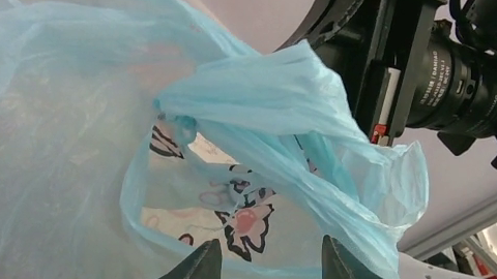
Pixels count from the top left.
**How far must the arm move sideways so the gripper is aligned with the plastic bag at <80, 182>?**
8.7 centimetres to the left

**Tell me how much farther the gripper must advance to line up with the plastic bag at <80, 182>.**
approximately 4.3 centimetres

